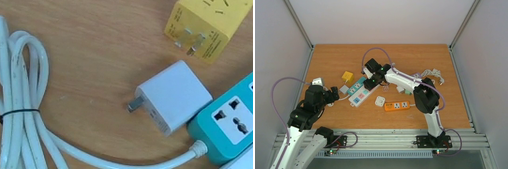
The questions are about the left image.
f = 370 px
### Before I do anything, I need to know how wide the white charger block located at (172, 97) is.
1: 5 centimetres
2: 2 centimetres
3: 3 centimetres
1

